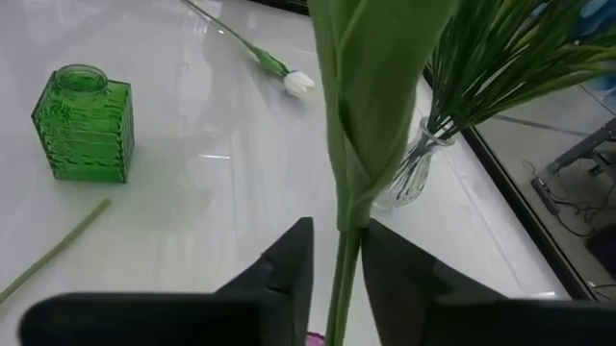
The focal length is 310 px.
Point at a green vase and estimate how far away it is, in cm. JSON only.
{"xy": [82, 115], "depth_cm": 21.2}
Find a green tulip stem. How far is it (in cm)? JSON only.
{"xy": [99, 210], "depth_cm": 24.6}
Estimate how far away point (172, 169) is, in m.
0.29
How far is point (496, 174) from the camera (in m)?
0.48
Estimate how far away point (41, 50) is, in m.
0.33
